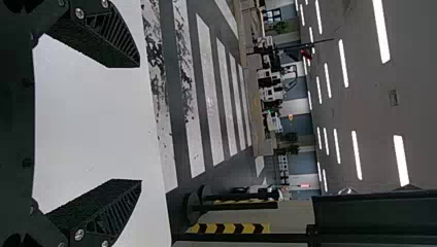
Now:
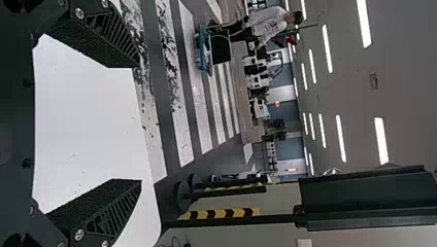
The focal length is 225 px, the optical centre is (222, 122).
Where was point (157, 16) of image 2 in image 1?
[175, 30]
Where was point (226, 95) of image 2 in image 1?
[239, 107]
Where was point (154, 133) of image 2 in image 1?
[167, 143]
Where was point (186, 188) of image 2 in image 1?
[195, 200]
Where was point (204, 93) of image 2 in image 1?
[218, 104]
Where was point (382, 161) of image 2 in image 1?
[402, 181]
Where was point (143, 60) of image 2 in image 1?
[160, 71]
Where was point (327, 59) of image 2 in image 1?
[343, 73]
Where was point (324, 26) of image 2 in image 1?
[340, 40]
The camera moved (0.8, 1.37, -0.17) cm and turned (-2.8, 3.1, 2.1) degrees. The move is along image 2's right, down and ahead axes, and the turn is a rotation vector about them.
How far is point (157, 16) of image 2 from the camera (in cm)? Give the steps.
In image 1: (175, 30)
Lens distortion: small
Without the rotation = (175, 30) rotated by (2.8, -3.1, -2.1) degrees = (157, 18)
Parallax in y = 18 - 16 = 2 px, too small to triangulate
Depth by eye ≈ 244.1 cm
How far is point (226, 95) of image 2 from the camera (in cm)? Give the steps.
In image 1: (239, 107)
Lens distortion: small
Without the rotation = (239, 107) rotated by (2.8, -3.1, -2.1) degrees = (226, 96)
Parallax in y = 96 - 95 = 1 px, too small to triangulate
Depth by eye ≈ 538.9 cm
